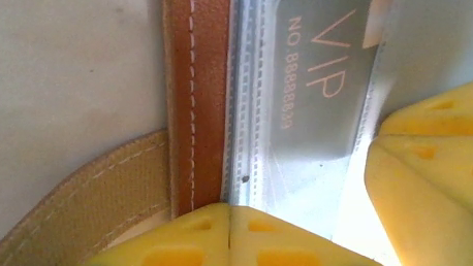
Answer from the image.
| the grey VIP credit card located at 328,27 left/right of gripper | right |
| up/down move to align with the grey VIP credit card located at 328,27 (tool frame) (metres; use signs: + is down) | -0.046 |
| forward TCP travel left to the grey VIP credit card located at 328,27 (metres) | 0.005 |
